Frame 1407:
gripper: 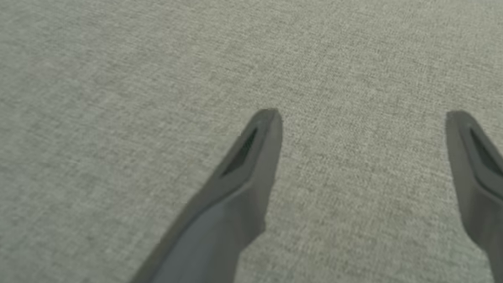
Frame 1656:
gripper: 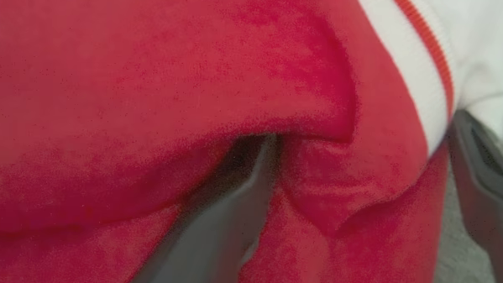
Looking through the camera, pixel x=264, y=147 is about 0.09 m away.
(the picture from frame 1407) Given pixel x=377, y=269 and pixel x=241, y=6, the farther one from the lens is pixel x=241, y=6.
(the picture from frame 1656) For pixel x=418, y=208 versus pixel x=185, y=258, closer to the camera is pixel x=185, y=258.
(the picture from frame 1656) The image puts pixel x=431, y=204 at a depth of 0.10 m.
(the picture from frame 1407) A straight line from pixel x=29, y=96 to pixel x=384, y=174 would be 0.13 m long.
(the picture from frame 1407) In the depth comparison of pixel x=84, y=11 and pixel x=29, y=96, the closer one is pixel x=29, y=96.
